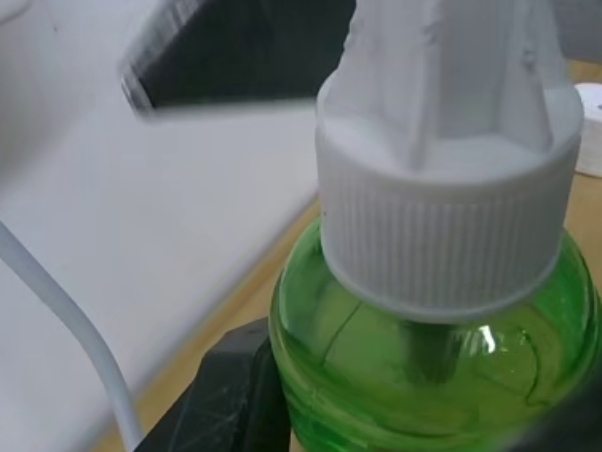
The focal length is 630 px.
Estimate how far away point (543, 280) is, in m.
0.062
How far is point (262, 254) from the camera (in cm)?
38.0
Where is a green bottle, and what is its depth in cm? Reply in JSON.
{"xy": [435, 312], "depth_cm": 6.0}
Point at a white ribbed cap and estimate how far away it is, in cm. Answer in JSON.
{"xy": [449, 109], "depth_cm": 5.2}
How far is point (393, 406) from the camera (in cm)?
6.7
